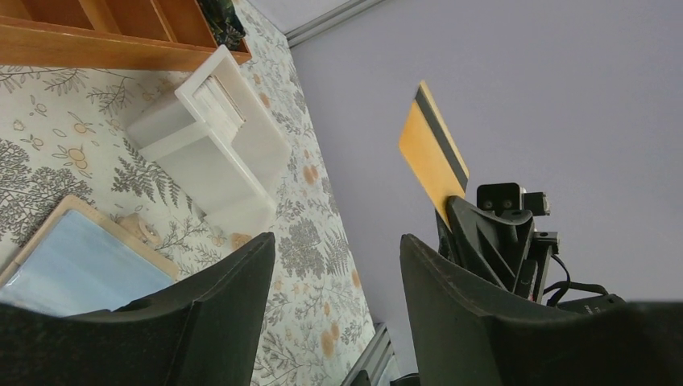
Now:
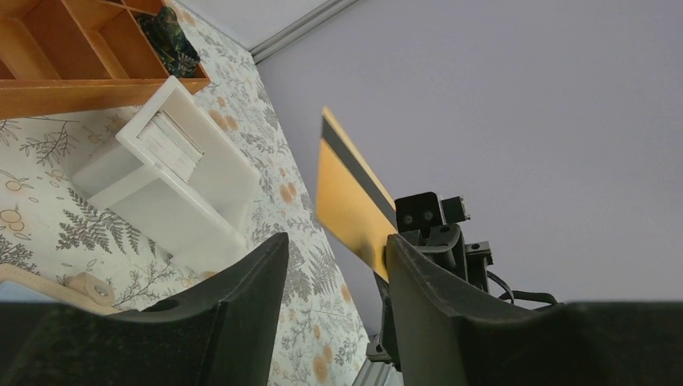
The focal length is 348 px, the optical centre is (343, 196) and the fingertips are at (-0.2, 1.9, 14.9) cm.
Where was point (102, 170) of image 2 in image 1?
[156, 124]
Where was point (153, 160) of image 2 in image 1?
[204, 118]
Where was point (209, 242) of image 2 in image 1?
[242, 205]
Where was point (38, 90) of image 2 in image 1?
[110, 43]
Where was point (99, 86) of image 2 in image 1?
[159, 46]
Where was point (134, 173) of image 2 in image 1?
[185, 129]
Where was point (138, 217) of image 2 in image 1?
[179, 173]
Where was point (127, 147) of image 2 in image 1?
[183, 103]
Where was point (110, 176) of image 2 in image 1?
[162, 130]
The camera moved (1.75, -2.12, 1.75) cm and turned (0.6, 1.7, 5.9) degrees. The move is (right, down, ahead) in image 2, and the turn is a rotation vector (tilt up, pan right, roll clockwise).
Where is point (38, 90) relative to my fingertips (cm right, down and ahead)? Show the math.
Same point in image 1: (110, 43)
Lens distortion: small
With the camera's turn undone = (110, 43) rotated by (-0.6, -1.7, -5.9) degrees = (81, 70)
Disparity in x = 81 - 38 = 43 px
Pixels from centre = 81 - 343 = -262 px
Depth = (focal length * move right - pixels from centre * move ahead) / disparity = (348 * 1.75 - (-262) * 1.75) / 43 = (609 - (-458.5)) / 43 = 1067.5 / 43 = 24.8 cm
Right of the camera ~ -22.1 cm
Down from the camera ~ -7.7 cm
Offset = (right, down, depth) - fingertips = (-22.1, -7.7, 24.8) - (-0.2, 1.9, 14.9) = (-21.9, -9.6, 9.9) cm
Would the fingertips close on that exact spot? no
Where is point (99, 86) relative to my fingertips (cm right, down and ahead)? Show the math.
Same point in image 1: (159, 46)
Lens distortion: small
With the camera's turn undone = (159, 46) rotated by (-0.6, -1.7, -5.9) degrees = (132, 68)
Disparity in x = 132 - 99 = 33 px
Pixels from centre = 132 - 343 = -211 px
Depth = (focal length * move right - pixels from centre * move ahead) / disparity = (348 * 1.75 - (-211) * 1.75) / 33 = (609 - (-369.25)) / 33 = 978.25 / 33 = 29.6 cm
Right of the camera ~ -21.1 cm
Down from the camera ~ -9.5 cm
Offset = (right, down, depth) - fingertips = (-21.1, -9.5, 29.6) - (-0.2, 1.9, 14.9) = (-20.9, -11.4, 14.7) cm
Would the fingertips close on that exact spot? no
